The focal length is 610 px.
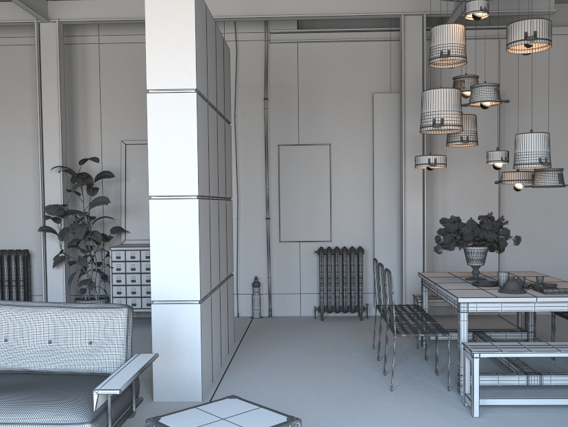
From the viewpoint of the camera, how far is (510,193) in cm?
820

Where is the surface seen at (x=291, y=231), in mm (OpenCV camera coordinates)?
(104, 241, 8332)

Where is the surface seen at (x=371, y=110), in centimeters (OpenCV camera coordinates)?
(118, -140, 826)

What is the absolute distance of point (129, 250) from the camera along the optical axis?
7765mm

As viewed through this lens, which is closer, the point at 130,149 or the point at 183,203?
the point at 183,203

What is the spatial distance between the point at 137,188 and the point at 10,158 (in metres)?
1.83

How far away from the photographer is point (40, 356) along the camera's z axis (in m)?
3.80

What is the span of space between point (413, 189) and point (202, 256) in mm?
3646

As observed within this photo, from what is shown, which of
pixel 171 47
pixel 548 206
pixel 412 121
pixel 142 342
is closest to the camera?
pixel 171 47

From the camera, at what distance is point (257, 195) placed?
835 cm

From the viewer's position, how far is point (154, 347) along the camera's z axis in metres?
4.78

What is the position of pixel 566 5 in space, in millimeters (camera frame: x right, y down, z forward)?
(3985, -2917, 8570)

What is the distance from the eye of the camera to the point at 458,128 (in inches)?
225

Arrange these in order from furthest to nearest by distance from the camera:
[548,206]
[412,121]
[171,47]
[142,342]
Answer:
[548,206]
[412,121]
[142,342]
[171,47]

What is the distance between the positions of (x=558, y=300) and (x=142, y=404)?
3.35 m

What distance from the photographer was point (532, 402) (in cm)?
440

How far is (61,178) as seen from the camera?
7751mm

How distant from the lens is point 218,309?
5.68 meters

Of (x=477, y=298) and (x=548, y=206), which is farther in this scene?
(x=548, y=206)

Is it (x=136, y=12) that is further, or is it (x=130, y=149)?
(x=130, y=149)

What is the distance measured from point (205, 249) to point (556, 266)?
17.7 feet

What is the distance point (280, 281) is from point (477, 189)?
2.92 metres

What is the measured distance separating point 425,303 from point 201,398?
276 cm
